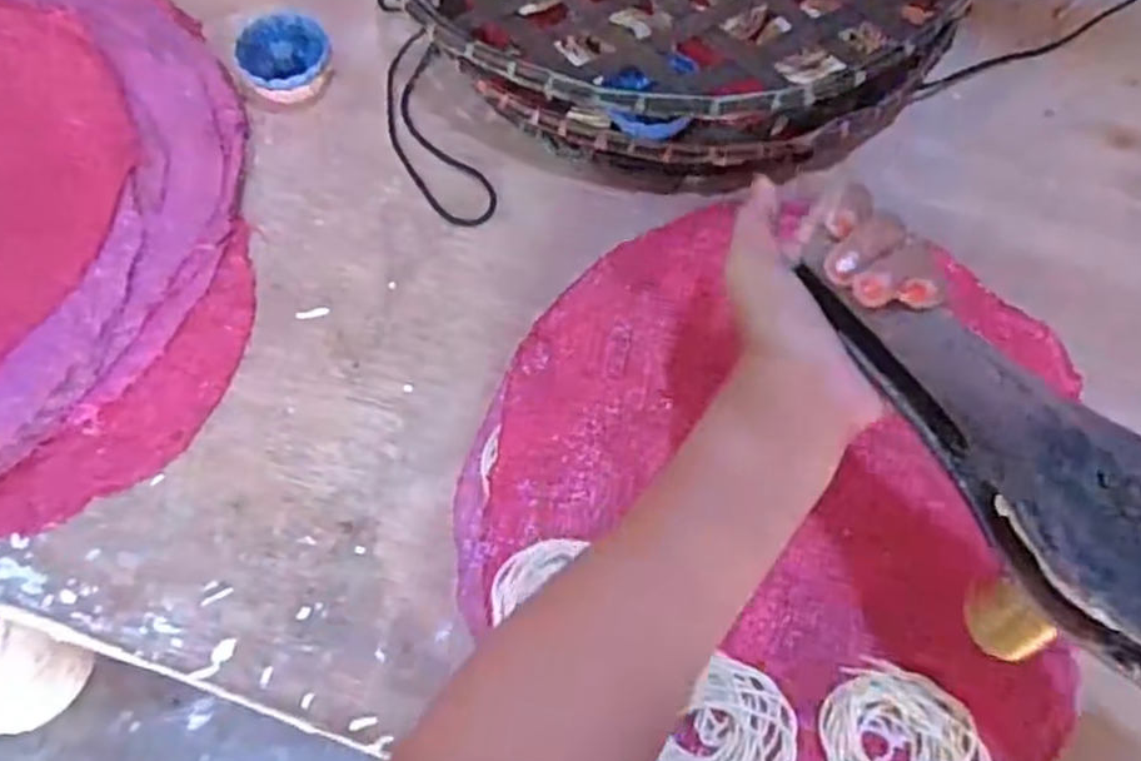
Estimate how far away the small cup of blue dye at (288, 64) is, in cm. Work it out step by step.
Opposite edges: (232, 58), (332, 58)
Real span ≈ 6.8 cm
Span in the image = 332 - 232 = 100 px
Focal length ≈ 910 px
Distance from the camera = focal length * real span / span in the image = 910 * 6.8 / 100 = 61.9 cm
